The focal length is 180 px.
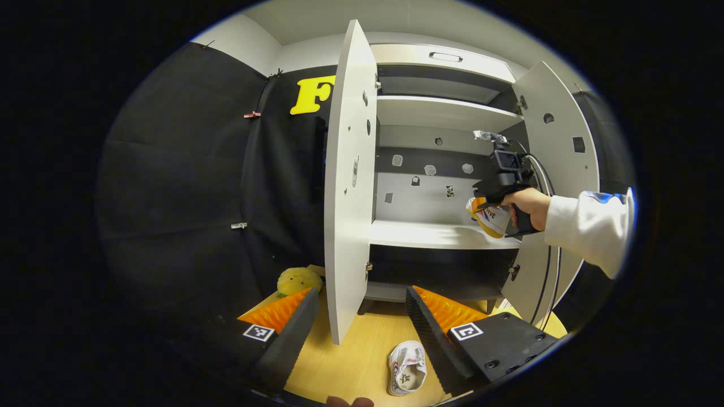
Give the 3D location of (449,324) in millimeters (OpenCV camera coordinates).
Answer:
(54, 83, 77)

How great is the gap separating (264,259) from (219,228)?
351mm

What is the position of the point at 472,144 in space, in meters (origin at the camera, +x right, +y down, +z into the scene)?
(0.457, -0.283, 0.607)

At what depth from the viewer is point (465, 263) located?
2.067 feet

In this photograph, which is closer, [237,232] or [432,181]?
[432,181]

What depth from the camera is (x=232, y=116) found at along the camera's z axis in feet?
2.30

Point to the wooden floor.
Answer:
[350,362]

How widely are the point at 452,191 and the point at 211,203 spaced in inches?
43.35

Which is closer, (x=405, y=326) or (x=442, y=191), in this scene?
(x=405, y=326)

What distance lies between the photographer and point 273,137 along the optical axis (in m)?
0.89

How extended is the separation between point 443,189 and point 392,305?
541mm

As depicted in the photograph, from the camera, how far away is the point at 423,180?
0.68 meters

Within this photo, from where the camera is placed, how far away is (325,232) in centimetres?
22.7

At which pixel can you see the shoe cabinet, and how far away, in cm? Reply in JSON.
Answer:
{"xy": [441, 113], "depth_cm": 48.0}

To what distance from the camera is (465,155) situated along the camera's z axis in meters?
0.62

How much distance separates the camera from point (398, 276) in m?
0.58

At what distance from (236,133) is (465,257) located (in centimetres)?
134.7

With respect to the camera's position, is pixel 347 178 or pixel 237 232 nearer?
pixel 347 178

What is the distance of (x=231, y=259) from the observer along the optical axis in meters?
0.77
